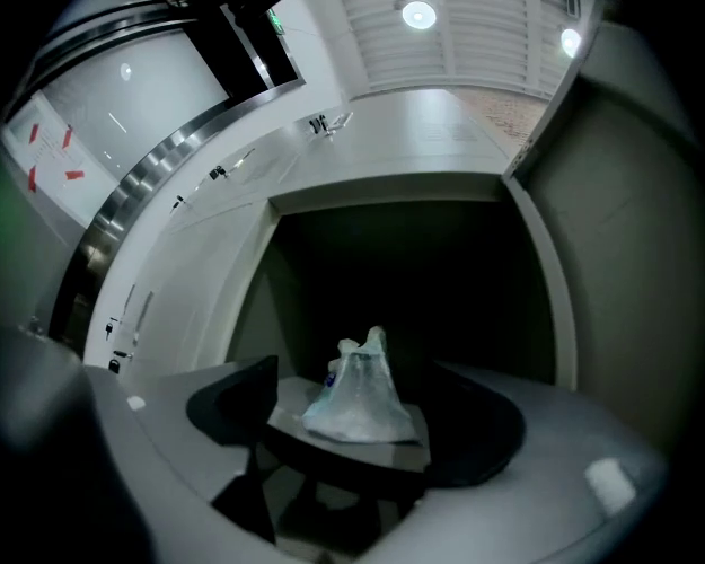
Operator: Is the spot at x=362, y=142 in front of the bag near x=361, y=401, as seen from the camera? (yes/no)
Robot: no
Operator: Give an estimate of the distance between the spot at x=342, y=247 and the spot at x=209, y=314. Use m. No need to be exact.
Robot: ~0.18 metres
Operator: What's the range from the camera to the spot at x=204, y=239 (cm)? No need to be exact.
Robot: ~20 centimetres
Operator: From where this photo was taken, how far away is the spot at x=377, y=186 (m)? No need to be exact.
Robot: ~0.15 metres
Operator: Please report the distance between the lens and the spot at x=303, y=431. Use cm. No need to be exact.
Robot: ~11 centimetres
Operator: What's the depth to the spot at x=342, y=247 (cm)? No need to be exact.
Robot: ~24 centimetres
